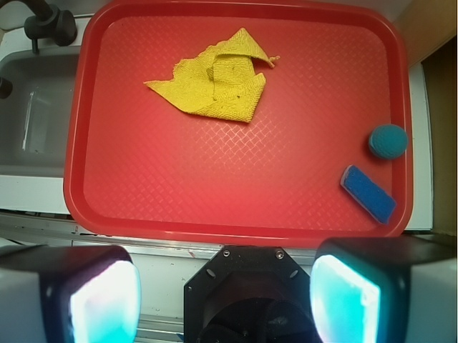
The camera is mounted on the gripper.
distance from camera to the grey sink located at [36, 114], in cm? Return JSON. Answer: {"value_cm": 30.4}
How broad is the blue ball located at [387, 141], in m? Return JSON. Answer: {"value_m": 0.042}
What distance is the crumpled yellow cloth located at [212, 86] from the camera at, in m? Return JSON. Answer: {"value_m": 0.284}
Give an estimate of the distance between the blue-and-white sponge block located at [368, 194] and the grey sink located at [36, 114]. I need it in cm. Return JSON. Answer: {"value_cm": 43.2}
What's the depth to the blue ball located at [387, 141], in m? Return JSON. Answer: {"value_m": 0.250}
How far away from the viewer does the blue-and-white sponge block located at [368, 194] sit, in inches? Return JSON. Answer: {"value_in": 10.2}
